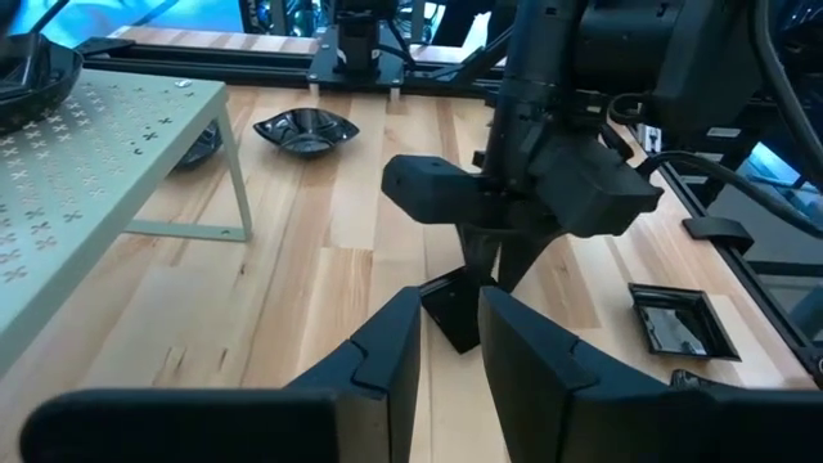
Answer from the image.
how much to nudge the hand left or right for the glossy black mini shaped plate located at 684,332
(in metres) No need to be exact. right by 0.19
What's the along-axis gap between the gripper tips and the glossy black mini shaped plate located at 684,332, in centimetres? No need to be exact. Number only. 17
